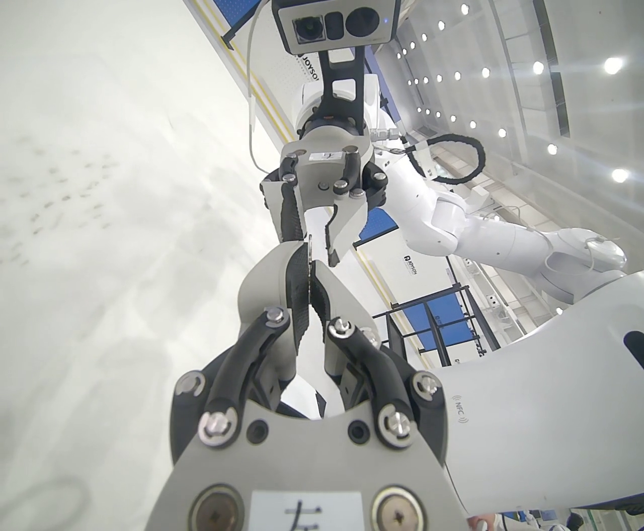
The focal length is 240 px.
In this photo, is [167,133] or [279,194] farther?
[167,133]

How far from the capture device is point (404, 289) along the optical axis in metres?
4.089

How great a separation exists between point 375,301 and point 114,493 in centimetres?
383.8

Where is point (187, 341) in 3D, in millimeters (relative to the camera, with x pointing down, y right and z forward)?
(76, -126, 238)

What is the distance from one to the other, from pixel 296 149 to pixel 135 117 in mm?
224

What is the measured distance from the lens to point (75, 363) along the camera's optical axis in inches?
6.07

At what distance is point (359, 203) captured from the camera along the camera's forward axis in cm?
15.6

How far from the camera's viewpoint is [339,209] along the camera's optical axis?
0.154m

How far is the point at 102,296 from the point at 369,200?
0.222 m

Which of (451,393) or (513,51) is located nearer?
(451,393)

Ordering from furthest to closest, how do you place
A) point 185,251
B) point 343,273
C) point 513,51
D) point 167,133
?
point 513,51 → point 343,273 → point 167,133 → point 185,251

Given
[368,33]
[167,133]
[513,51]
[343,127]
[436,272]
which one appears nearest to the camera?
[368,33]

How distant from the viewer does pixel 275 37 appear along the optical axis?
2285 millimetres

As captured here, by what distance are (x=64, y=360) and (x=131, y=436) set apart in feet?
0.242

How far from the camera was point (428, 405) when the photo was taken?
69mm

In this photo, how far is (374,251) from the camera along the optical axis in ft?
12.424

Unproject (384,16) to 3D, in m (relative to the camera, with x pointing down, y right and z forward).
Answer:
(-0.133, 0.038, 0.119)

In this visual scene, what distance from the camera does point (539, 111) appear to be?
5.106m

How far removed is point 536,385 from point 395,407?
0.384m

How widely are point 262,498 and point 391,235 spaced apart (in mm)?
3759

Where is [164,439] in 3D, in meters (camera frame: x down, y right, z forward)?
(0.143, -0.122, 0.188)

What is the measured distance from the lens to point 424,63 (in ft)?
20.618

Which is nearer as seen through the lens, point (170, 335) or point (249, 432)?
point (249, 432)
